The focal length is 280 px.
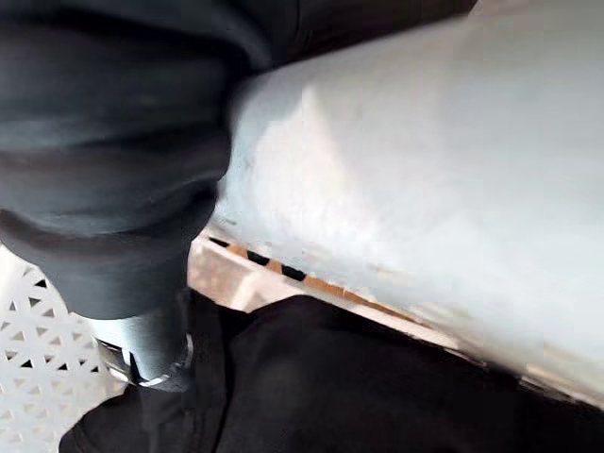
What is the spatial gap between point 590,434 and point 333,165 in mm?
152

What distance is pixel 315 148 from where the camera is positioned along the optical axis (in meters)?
0.051

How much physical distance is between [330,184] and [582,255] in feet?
0.121

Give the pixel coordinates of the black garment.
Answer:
(329, 388)

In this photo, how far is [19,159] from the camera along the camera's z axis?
4.1 centimetres

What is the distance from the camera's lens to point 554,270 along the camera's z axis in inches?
1.41

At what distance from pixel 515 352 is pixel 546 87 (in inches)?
1.71

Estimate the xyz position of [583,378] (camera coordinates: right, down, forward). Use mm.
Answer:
(48, 23, 45)

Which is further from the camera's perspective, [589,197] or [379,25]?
[379,25]

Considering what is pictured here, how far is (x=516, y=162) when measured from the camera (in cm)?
3.4

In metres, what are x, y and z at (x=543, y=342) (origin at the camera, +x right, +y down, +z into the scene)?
(0.039, 0.016, 0.044)

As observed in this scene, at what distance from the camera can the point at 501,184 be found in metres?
0.035

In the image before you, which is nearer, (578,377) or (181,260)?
(578,377)

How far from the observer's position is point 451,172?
0.038m

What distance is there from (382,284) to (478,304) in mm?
17

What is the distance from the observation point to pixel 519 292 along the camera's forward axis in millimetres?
40

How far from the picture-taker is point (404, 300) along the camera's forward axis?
0.187ft
